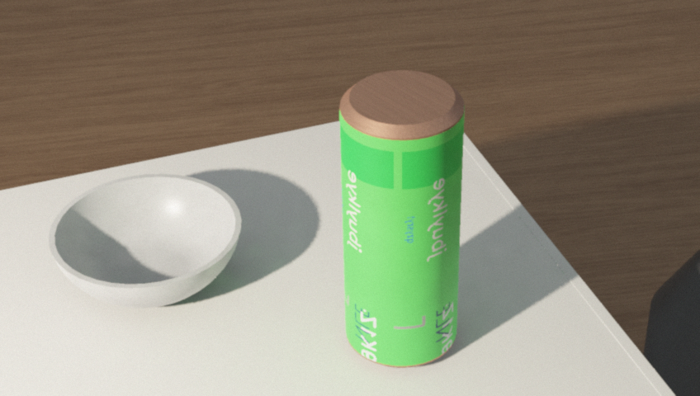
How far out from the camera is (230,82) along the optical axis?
148.3cm

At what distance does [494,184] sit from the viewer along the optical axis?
74.3 centimetres

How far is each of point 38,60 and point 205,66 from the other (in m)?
0.196

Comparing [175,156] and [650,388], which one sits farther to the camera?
[175,156]

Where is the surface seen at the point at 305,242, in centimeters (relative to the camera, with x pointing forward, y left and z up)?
(70.3, 2.4, -2.4)

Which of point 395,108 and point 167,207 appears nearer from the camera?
point 395,108

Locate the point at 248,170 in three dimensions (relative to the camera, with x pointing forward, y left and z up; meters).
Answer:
(0.760, 0.058, 0.016)

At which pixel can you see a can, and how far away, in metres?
(401, 215), 0.567 metres

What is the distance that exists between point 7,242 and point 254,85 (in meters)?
0.787

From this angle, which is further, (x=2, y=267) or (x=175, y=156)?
(x=175, y=156)

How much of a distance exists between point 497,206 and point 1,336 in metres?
0.269

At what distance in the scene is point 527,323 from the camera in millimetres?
647

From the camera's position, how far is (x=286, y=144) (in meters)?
0.781

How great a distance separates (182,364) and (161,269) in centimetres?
7.0

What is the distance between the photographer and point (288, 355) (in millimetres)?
631

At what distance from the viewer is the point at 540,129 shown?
139.3 centimetres

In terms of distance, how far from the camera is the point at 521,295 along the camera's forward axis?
664 millimetres

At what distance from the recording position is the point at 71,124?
1.418 meters
